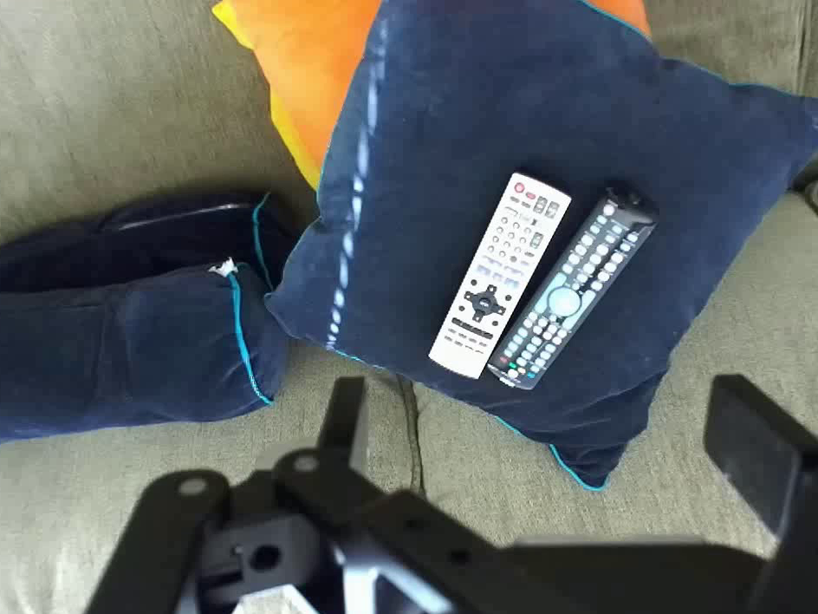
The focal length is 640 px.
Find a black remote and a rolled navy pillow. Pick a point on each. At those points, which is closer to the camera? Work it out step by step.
Black remote: pixel (575, 286), depth: about 52.9 cm
Rolled navy pillow: pixel (53, 363), depth: about 65.2 cm
Compare the depths: 52.9 < 65.2
Closer: black remote
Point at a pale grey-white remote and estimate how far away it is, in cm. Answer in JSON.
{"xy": [500, 273], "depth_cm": 54.3}
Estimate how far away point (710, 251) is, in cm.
55.5
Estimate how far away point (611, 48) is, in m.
0.510
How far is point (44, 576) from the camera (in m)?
0.700
